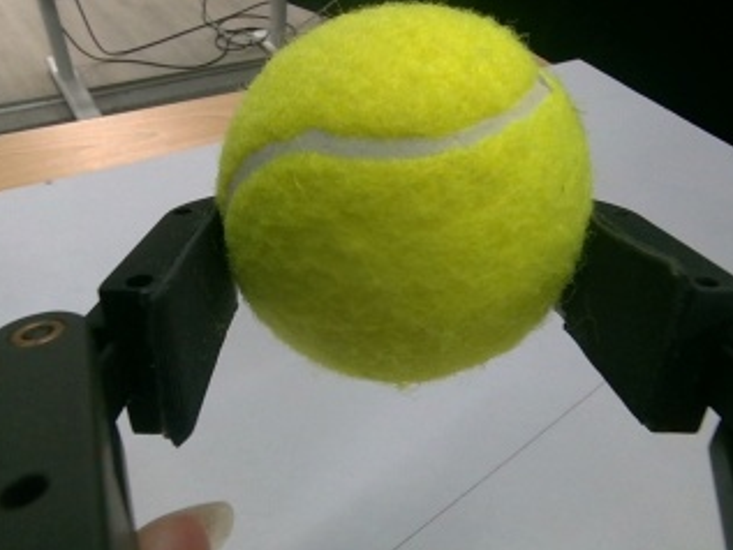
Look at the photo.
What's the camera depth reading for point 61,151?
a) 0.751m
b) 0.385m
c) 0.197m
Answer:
b
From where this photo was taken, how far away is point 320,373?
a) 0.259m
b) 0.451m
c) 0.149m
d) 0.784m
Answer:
a
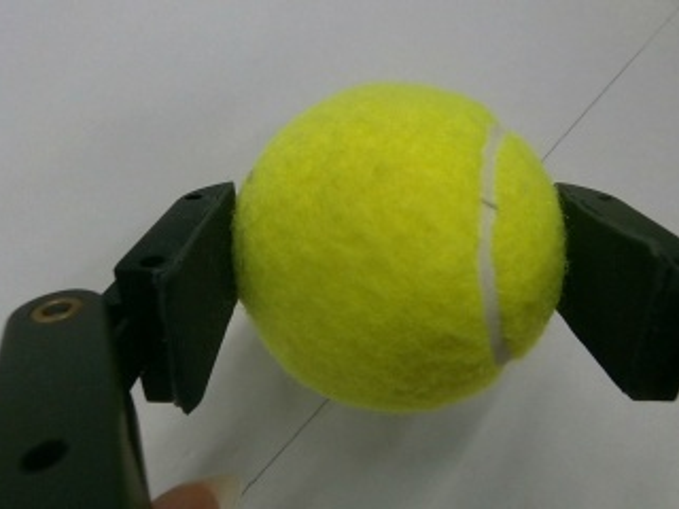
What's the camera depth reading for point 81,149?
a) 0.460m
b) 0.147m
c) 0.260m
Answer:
b
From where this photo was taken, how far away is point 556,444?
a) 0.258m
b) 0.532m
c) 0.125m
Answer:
c
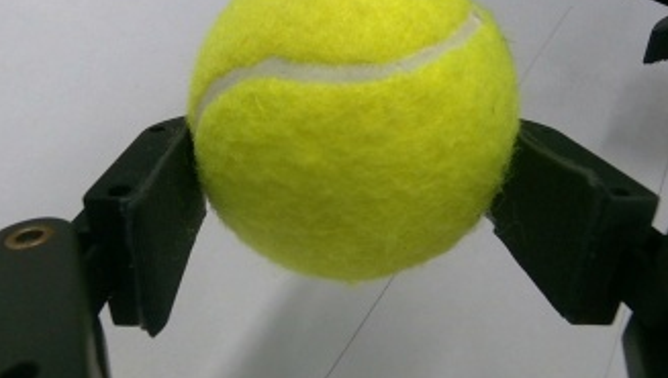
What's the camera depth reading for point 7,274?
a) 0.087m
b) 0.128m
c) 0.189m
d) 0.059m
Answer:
d
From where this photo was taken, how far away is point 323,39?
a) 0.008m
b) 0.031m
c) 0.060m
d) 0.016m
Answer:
c
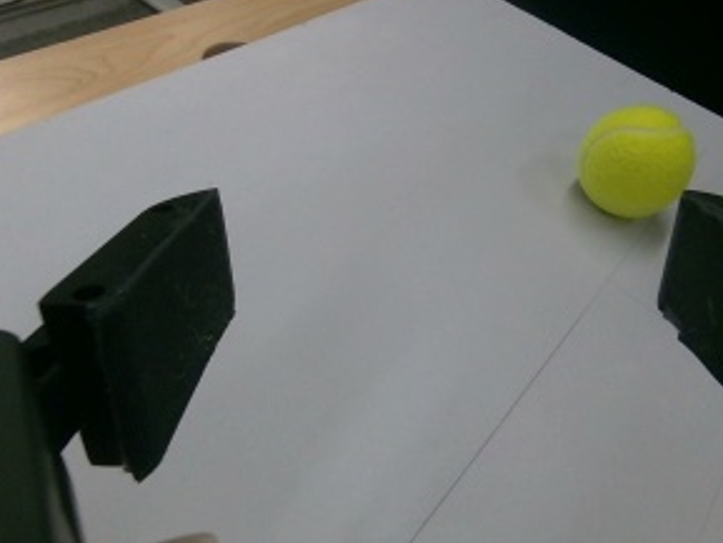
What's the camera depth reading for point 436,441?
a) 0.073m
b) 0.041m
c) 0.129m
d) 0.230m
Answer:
d
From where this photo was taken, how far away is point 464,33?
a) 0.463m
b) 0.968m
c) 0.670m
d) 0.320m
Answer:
a
